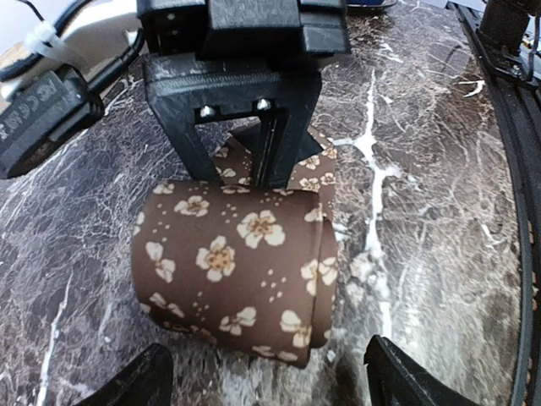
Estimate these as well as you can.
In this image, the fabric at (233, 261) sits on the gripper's left.
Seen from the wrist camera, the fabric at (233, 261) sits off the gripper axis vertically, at 1.6 in up.
